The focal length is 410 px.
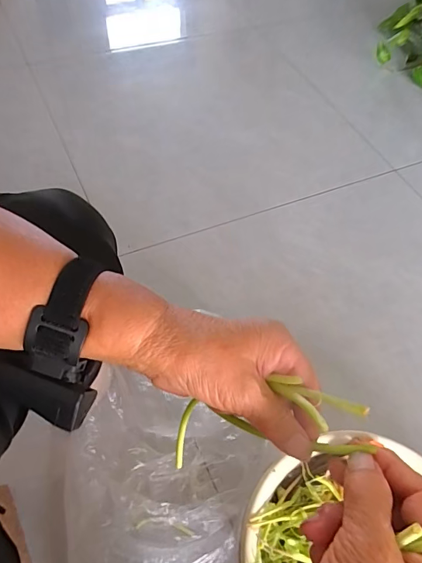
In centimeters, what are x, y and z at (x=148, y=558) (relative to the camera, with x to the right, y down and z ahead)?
(-9.3, 40.9, 58.7)

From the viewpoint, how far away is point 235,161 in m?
1.136

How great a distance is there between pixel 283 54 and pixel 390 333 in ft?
3.380

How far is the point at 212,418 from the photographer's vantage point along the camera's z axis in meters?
0.501

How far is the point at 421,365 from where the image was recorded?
2.656 ft

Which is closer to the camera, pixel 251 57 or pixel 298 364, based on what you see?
pixel 298 364

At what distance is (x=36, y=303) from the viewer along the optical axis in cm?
25.4

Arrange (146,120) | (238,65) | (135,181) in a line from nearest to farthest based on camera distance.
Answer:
1. (135,181)
2. (146,120)
3. (238,65)

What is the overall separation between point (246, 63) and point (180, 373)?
1.339m

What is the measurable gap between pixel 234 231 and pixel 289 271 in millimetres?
161

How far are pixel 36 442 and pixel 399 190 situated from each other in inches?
40.40

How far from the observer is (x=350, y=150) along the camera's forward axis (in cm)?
117.0

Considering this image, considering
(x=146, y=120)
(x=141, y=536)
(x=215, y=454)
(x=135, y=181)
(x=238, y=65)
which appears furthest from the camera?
(x=238, y=65)

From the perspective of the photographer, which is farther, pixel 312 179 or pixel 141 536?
pixel 312 179

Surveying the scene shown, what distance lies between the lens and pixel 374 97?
1401 millimetres

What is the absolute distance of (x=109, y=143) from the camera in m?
1.142

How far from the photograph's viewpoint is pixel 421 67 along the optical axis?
4.515 ft

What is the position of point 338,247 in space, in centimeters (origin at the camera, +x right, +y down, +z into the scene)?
(29.0, -7.5, 95.6)

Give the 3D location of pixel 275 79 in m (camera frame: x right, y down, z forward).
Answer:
(0.197, -0.624, 1.327)

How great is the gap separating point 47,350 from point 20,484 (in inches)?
19.86

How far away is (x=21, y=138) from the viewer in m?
1.207

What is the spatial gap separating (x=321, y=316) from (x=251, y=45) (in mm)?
1009
